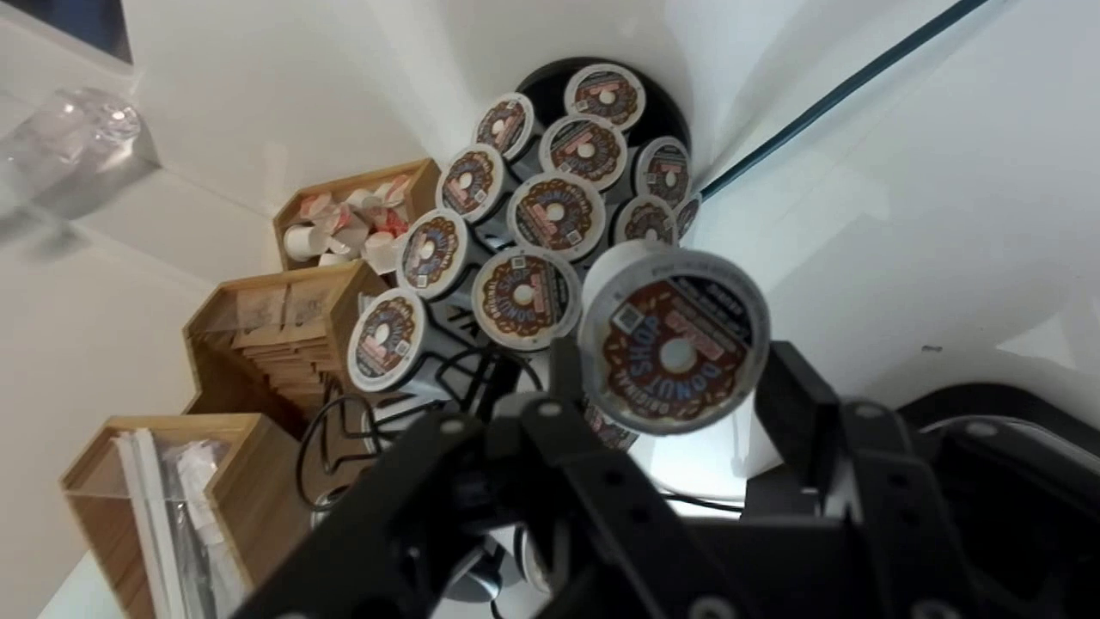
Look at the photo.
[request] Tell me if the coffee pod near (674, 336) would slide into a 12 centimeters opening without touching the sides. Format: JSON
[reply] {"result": true}
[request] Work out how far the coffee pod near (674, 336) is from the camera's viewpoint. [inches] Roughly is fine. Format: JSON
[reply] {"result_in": 6}
